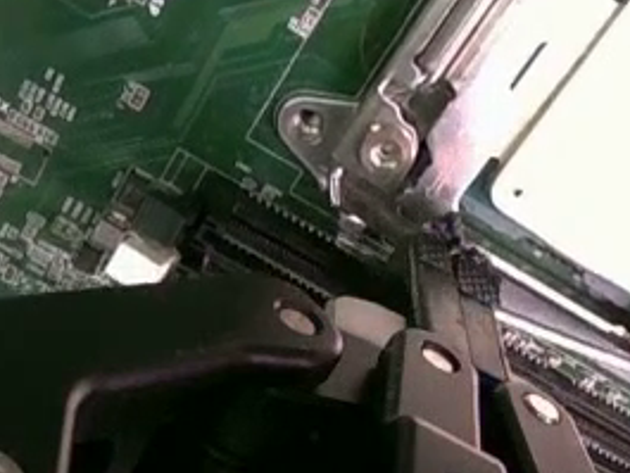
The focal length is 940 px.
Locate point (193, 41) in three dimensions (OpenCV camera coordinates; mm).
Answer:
(-19, -30, 152)

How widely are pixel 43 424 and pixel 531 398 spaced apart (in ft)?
0.227

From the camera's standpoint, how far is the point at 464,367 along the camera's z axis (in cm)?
11.9

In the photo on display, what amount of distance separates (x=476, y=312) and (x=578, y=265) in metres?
0.025

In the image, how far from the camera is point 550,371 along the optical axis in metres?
0.173

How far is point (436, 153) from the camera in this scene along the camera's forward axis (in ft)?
0.486

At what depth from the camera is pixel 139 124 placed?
0.159m

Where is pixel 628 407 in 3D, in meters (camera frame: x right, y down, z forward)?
(0.060, 0.033, 0.175)

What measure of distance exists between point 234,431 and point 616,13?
81mm

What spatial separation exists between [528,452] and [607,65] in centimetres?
6.2

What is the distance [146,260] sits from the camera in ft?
0.490

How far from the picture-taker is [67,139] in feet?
0.529

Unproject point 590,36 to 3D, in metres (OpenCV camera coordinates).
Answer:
(0.040, -0.029, 0.139)

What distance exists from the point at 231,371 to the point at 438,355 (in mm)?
32

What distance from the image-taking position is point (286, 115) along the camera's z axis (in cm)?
15.4

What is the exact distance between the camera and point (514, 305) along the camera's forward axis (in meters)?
0.165

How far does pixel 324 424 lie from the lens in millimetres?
108

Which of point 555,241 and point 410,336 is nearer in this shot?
point 410,336

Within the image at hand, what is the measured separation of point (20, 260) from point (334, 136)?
6.2cm
